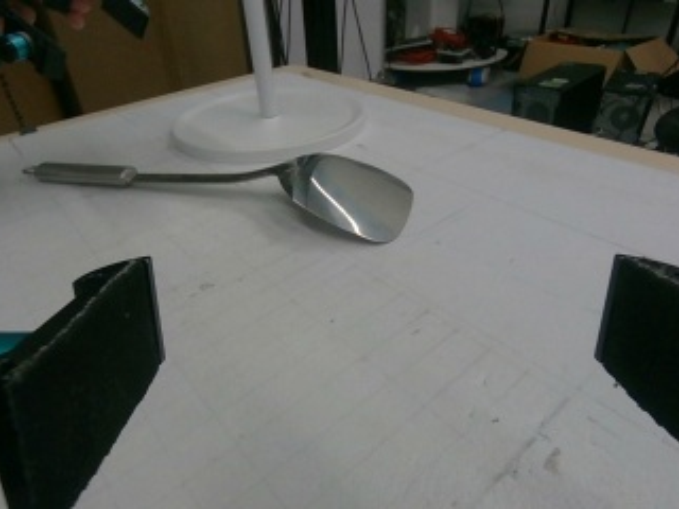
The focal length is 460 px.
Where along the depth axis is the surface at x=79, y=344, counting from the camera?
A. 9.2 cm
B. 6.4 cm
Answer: B
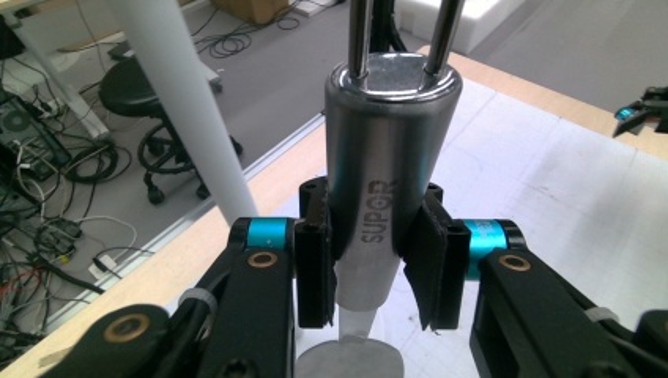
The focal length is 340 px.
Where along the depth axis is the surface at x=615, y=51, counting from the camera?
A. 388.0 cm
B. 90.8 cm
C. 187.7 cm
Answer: C
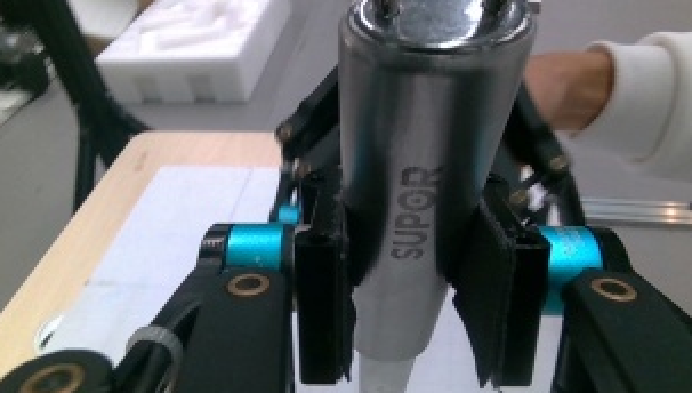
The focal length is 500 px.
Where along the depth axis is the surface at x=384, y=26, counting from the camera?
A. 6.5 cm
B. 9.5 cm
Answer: A
